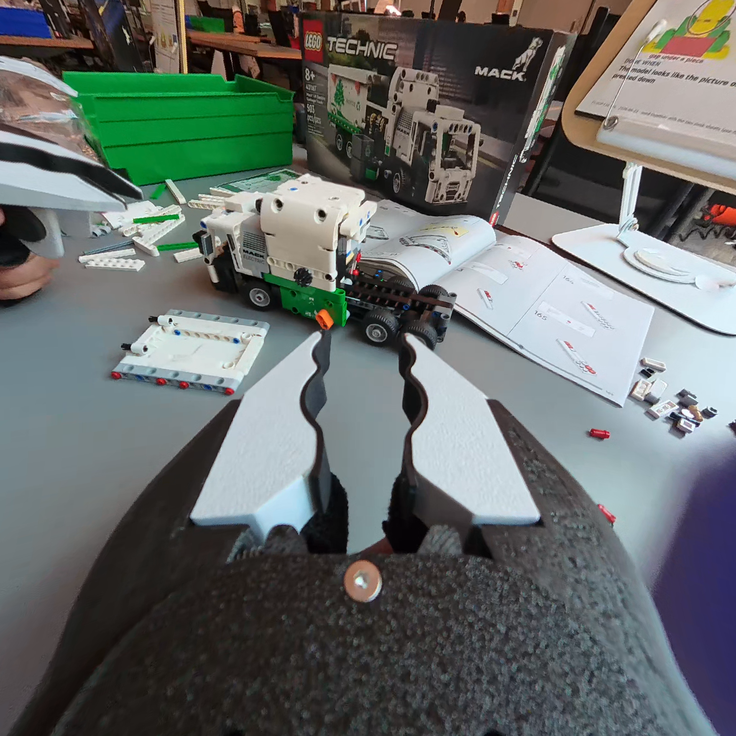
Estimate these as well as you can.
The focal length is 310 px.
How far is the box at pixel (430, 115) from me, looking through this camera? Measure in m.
0.38 m
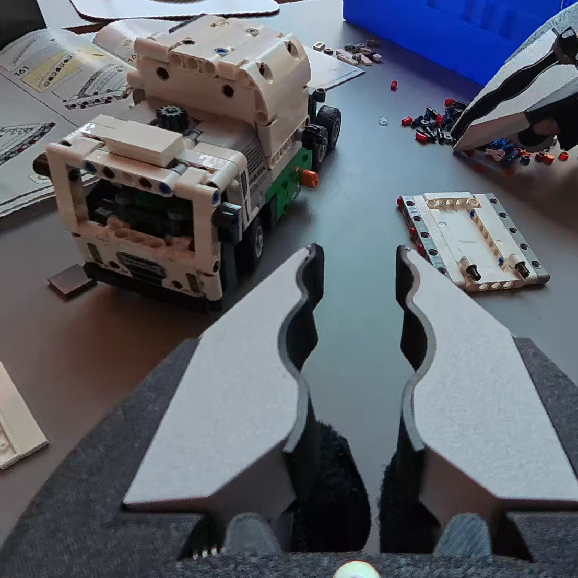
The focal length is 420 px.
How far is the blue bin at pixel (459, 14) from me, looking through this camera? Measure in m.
0.41 m
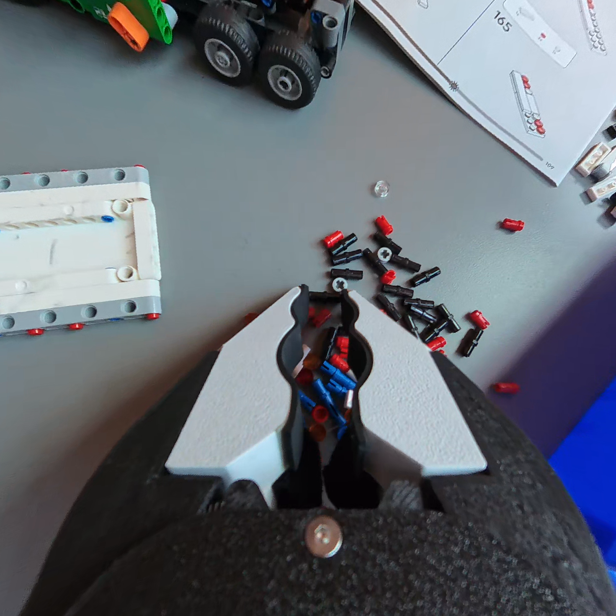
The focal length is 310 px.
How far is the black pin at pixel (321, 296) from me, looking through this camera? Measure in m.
0.15 m
